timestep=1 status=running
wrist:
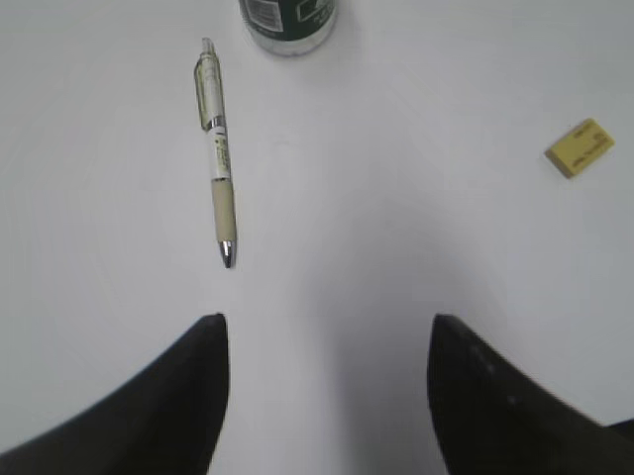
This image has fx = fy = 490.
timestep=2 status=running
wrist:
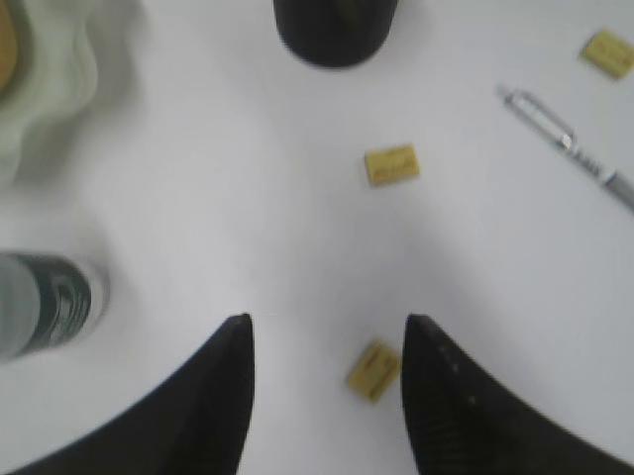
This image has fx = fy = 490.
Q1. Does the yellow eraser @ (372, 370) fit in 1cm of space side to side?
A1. No

